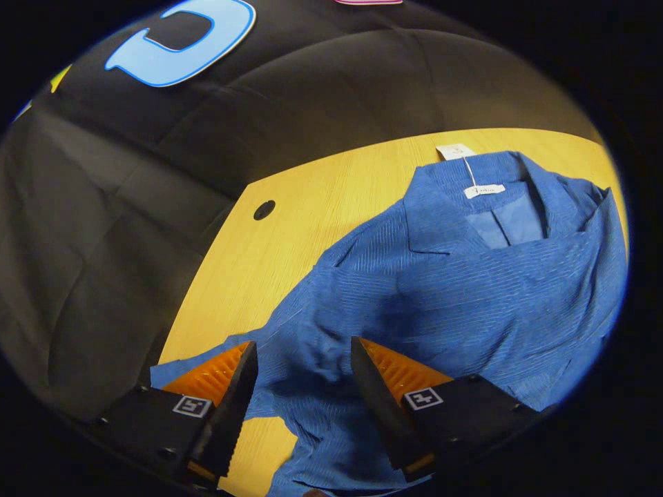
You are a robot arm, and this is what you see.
- lens-to-spot at (253, 304) distance: 28.0 centimetres.
- the spot at (280, 119) to the spot at (148, 243) dist: 60.5 centimetres.
- how much farther the spot at (246, 324) is than the spot at (474, 223): 8.4 centimetres.
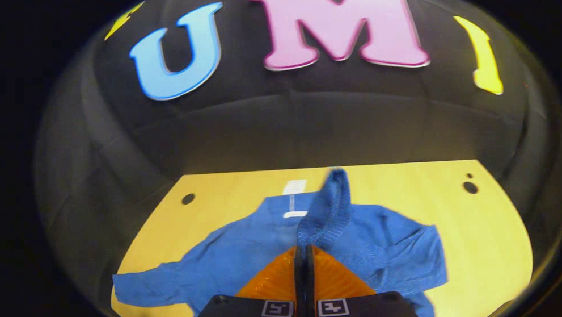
- lens-to-spot at (252, 118) distance: 45.7 centimetres.
- the spot at (409, 228) to the spot at (155, 126) dist: 73.9 centimetres.
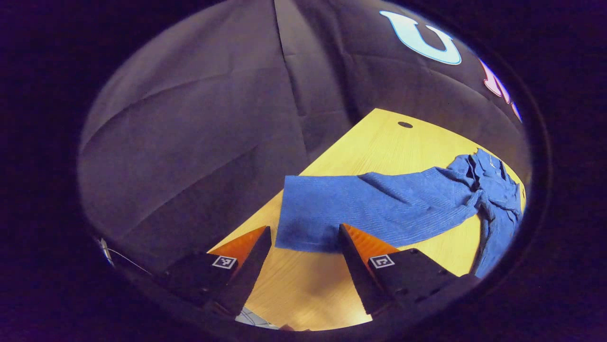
- lens-to-spot at (363, 224) distance: 16.8 centimetres.
- the spot at (191, 205) to the spot at (396, 214) dist: 65.0 centimetres.
